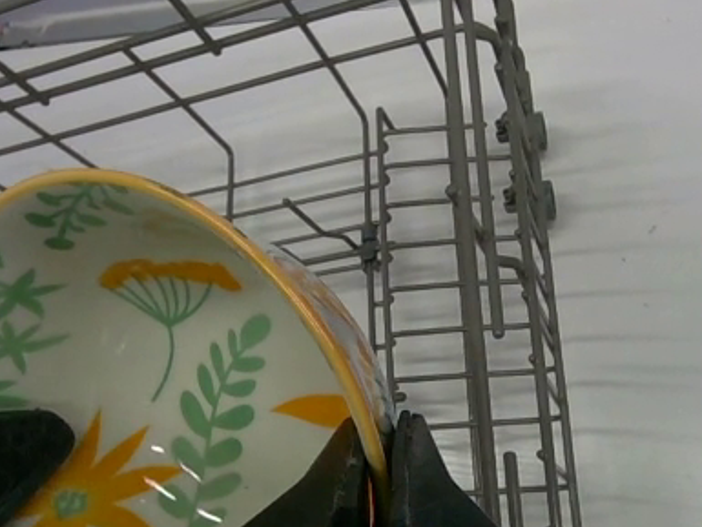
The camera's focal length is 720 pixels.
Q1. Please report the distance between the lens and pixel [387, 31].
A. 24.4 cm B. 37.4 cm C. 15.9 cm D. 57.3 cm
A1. D

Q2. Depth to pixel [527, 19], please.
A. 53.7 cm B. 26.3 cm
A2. A

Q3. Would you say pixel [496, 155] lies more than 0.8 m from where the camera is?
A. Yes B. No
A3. B

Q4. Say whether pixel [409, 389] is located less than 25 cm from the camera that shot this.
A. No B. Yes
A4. A

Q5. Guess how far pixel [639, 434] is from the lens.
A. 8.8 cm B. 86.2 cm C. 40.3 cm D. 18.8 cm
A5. C

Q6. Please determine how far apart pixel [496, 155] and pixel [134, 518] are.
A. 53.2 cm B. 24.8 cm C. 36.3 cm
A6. C

